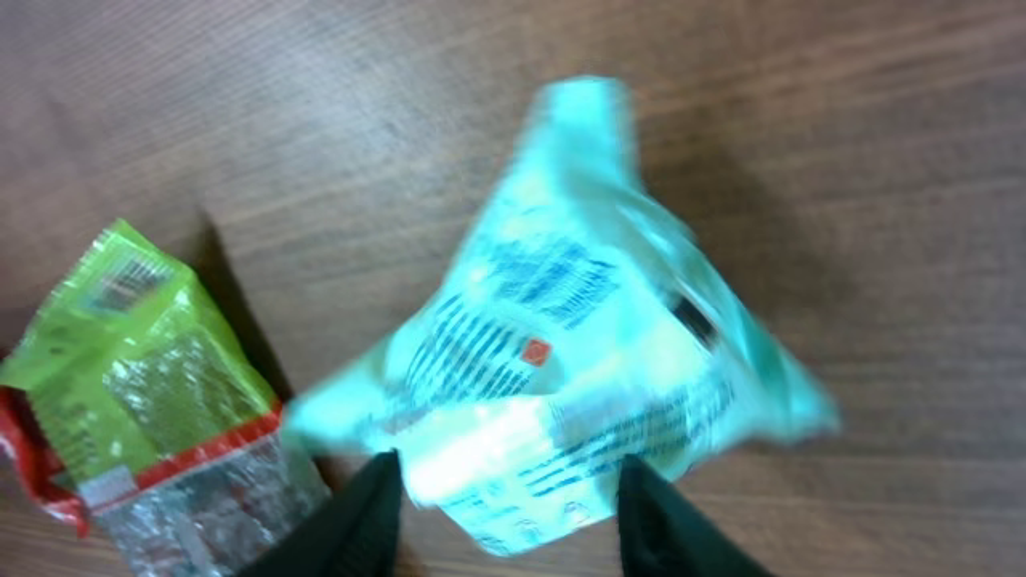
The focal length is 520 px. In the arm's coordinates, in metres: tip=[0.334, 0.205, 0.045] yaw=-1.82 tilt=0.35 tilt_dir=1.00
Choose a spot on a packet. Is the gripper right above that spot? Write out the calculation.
Packet: at (606, 355)
Going straight down, the gripper lands at: (510, 472)
Error right in the image ~ 0.015 m
Error up in the image ~ 0.022 m
Image right, in the arm's axes = (cos(yaw), sin(yaw)) = (cos(-1.82), sin(-1.82)) = (-0.247, -0.969)
Image up, in the arm's axes = (-sin(yaw), cos(yaw)) = (0.969, -0.247)
Move = error right * image right + error up * image up = 0.015 * (-0.247, -0.969) + 0.022 * (0.969, -0.247) = (0.018, -0.020) m
New position = tip + move = (0.334, 0.205) + (0.018, -0.020) = (0.352, 0.185) m
Length of the move = sqrt(0.018**2 + (-0.020)**2) = 0.027 m
Lined up (within 0.02 m)? 0.027 >= 0.02, so no
